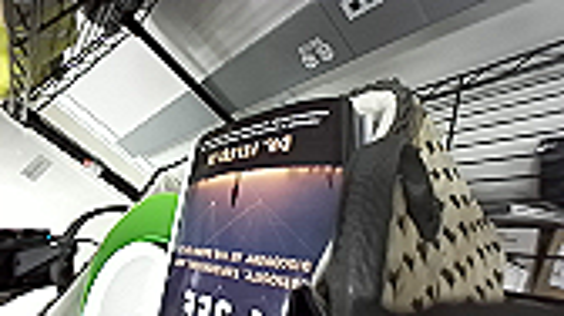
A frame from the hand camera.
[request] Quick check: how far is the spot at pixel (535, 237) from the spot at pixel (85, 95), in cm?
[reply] The distance is about 154.8 cm.
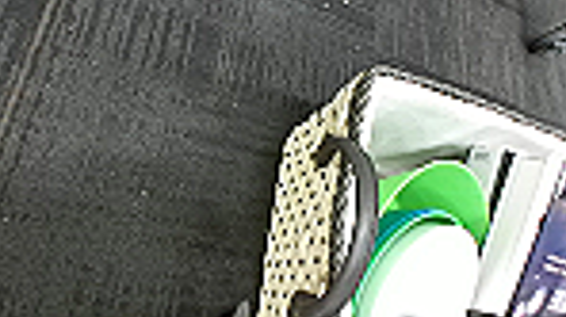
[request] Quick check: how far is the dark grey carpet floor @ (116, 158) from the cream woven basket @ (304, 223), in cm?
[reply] The distance is about 20.6 cm.
